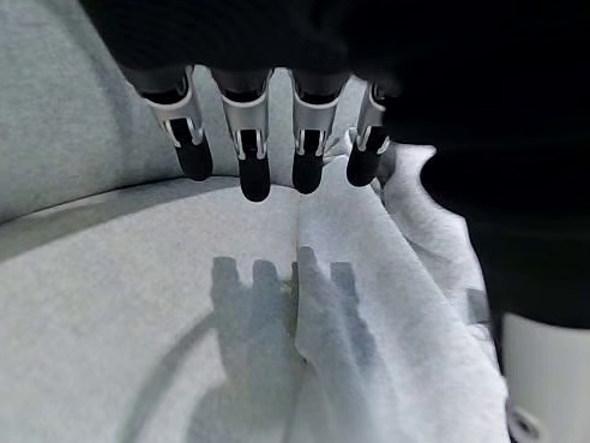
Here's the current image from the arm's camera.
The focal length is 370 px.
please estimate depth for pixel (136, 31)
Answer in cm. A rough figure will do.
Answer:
7
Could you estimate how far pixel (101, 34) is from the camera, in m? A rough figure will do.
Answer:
0.07
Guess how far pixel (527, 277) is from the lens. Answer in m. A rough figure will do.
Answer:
0.06
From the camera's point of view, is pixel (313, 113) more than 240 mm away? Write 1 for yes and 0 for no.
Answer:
0
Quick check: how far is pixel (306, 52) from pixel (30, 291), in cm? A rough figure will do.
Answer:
15
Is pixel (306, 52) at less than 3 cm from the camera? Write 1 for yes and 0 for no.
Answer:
0
